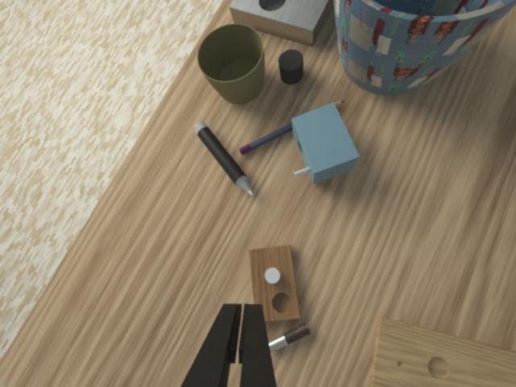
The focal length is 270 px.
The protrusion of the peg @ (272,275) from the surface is 10 mm.
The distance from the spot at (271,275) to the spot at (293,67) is 232 mm.
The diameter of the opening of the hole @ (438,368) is 18 mm.
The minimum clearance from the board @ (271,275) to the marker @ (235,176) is 59 mm.
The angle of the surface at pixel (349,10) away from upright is 5°.
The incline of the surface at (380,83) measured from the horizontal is 78°.
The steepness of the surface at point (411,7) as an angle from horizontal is 77°.
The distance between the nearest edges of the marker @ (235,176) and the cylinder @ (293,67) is 109 mm.
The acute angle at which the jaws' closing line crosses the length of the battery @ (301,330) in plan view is 27°.
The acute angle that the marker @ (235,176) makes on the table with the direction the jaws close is 52°.
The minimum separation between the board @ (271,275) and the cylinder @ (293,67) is 196 mm.
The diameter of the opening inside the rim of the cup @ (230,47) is 73 mm.
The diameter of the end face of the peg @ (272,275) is 15 mm.
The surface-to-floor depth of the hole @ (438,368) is 4 mm.
